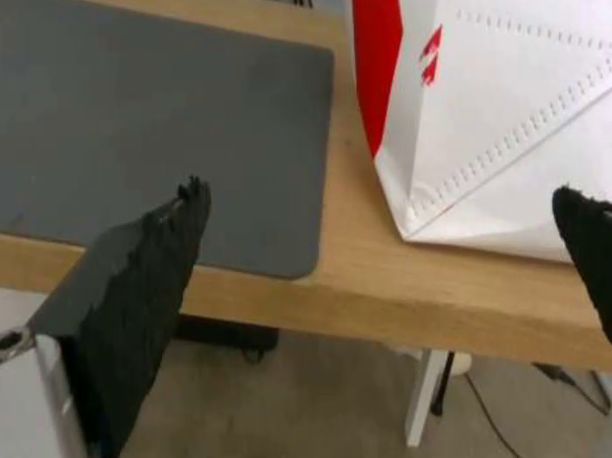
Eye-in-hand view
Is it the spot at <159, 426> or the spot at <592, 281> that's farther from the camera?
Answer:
spot at <159, 426>
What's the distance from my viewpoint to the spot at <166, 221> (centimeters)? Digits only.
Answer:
11.0
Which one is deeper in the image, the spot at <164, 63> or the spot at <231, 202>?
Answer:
spot at <164, 63>
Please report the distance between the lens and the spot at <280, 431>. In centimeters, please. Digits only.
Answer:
113.5
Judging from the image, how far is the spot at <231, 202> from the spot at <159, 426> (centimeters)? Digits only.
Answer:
98.7
